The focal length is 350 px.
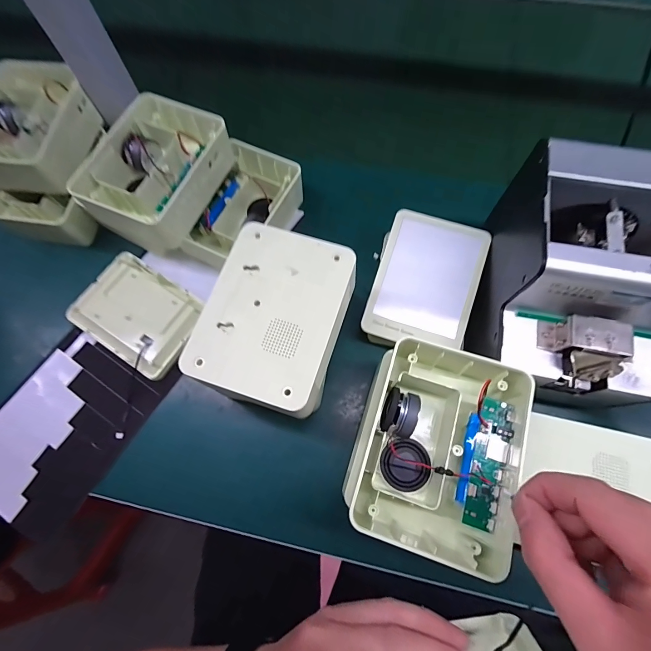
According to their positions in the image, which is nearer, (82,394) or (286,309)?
(286,309)

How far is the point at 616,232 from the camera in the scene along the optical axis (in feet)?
0.863

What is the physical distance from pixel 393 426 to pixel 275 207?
10.41 inches

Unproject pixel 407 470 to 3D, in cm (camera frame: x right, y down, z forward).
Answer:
(6.5, 11.5, 27.5)

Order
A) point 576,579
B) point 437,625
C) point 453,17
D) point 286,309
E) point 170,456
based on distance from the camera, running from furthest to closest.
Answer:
point 453,17, point 170,456, point 286,309, point 437,625, point 576,579

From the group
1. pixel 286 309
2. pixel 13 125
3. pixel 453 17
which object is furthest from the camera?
pixel 453 17

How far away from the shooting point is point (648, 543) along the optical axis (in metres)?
0.137

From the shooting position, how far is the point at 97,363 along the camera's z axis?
37.4 cm

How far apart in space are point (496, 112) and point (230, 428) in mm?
536

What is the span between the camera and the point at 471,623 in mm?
201

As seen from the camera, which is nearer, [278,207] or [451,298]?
[451,298]

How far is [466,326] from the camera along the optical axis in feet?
1.119

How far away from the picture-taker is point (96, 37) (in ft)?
1.184

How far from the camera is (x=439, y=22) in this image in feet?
1.911

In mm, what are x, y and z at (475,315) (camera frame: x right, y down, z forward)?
(149, -10, 343)

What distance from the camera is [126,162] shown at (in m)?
0.368

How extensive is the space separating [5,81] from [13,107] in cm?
2.7

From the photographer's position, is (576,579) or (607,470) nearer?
(576,579)

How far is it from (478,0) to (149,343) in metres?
0.725

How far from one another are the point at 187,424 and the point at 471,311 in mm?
309

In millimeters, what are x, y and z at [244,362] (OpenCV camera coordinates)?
(-61, 28, 260)

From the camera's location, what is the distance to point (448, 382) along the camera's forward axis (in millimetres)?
300

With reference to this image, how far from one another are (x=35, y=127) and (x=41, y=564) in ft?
2.750
